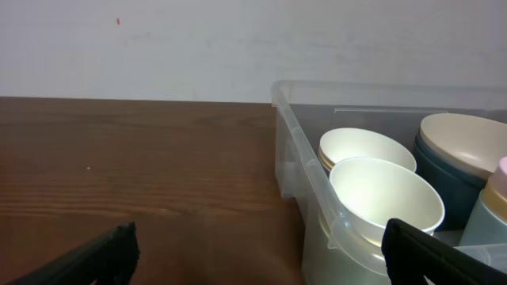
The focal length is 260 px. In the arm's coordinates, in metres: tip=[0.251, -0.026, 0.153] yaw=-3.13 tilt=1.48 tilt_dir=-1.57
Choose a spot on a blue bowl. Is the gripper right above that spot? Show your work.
Blue bowl: at (458, 193)
Going straight down, the gripper lands: below the image
Error right in the image ≈ 0.245 m
Error up in the image ≈ 0.157 m
Image right, in the arm's axes = (cos(yaw), sin(yaw)) = (cos(-3.13), sin(-3.13)) = (-1.000, -0.012)
Image up, in the arm's axes = (-sin(yaw), cos(yaw)) = (0.012, -1.000)
Move = error right * image right + error up * image up = 0.245 * (-1.000, -0.012) + 0.157 * (0.012, -1.000) = (-0.243, -0.160) m
Target = tip + move = (0.251, -0.026) + (-0.243, -0.160) = (0.008, -0.186) m
Distance to move = sqrt((-0.243)^2 + (-0.160)^2) = 0.291 m
Lined up (within 0.02 m)? 0.291 >= 0.02, so no
